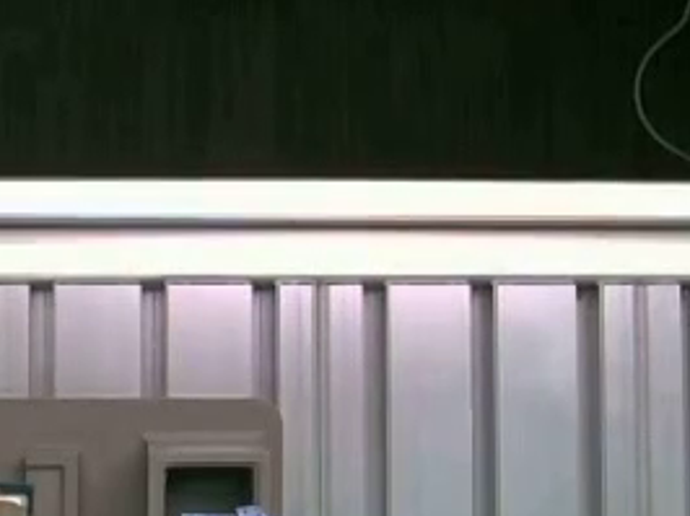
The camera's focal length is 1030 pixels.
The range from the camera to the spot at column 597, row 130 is 128.3 centimeters.
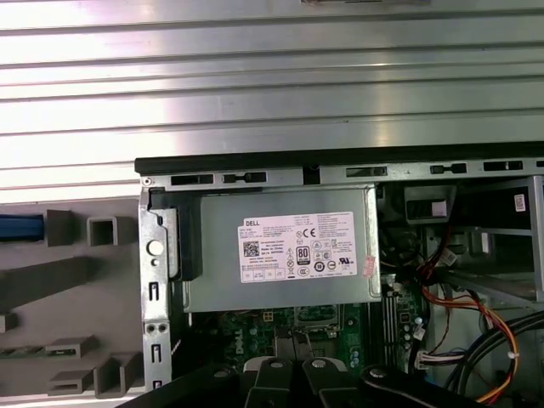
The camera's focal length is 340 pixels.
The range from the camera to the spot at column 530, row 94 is 39.1 centimeters.
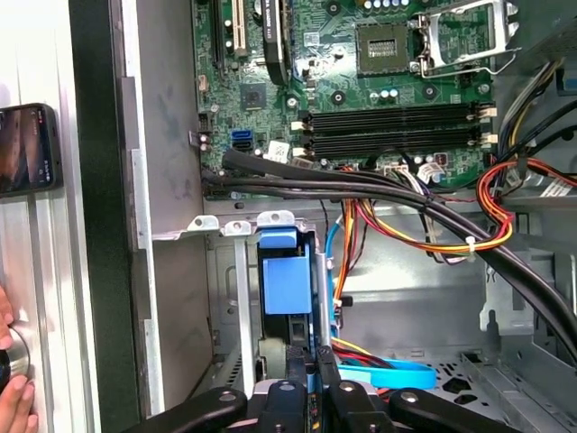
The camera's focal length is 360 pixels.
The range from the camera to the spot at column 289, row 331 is 17.0 centimeters.
